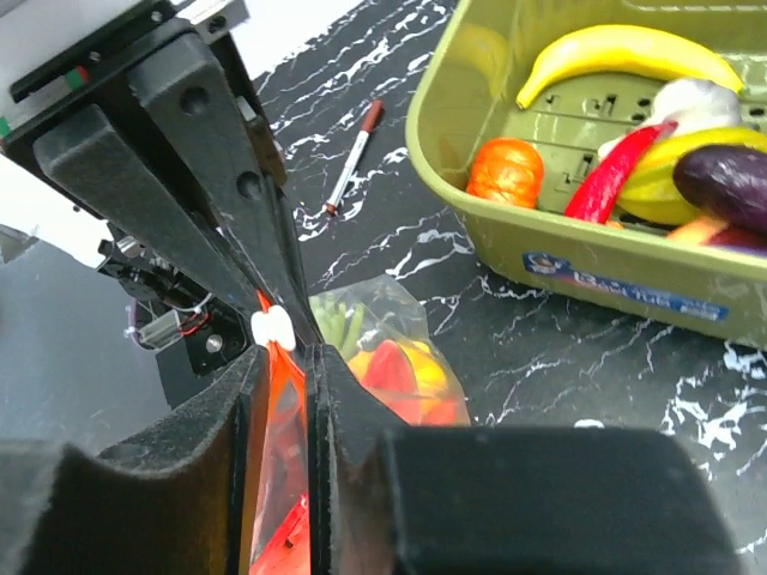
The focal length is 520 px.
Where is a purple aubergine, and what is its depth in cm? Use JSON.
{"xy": [749, 186], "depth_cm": 30.2}
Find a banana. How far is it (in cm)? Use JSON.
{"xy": [640, 50], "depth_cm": 41.9}
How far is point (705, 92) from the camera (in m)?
0.380
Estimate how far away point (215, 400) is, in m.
0.099
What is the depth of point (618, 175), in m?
0.366
